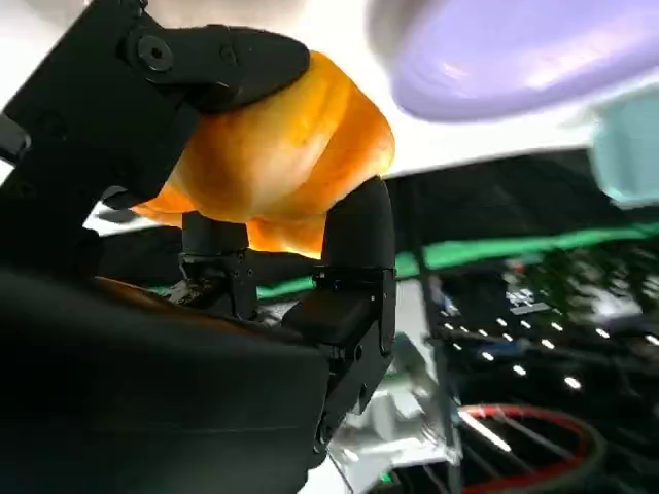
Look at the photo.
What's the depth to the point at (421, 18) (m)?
Roughly 0.16 meters.
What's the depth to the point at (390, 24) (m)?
Roughly 0.19 meters.
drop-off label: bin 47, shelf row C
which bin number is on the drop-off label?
The label says bin 47.
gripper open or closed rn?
Closed on an item
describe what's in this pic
A wrist camera view of black gripper fingers around a soft-looking orange item, with a pale purple rounded object, a light surface, a green strip and a dark, blurry background with small lights.
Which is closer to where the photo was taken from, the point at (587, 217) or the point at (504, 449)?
That would be the point at (587, 217).
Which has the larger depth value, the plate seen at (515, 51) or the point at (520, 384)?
That would be the point at (520, 384).
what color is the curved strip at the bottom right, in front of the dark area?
Red
